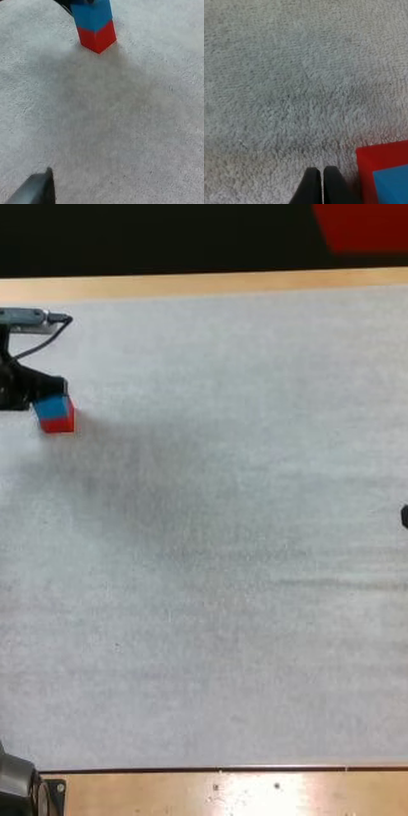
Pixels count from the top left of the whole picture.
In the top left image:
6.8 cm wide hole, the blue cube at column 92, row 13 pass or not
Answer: Yes.
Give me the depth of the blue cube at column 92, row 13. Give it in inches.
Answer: Approximately 24.8 in.
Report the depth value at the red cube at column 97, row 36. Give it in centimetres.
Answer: It's about 65.7 cm away.
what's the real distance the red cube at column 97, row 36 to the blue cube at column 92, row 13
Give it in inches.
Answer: The distance is about 1.6 in.
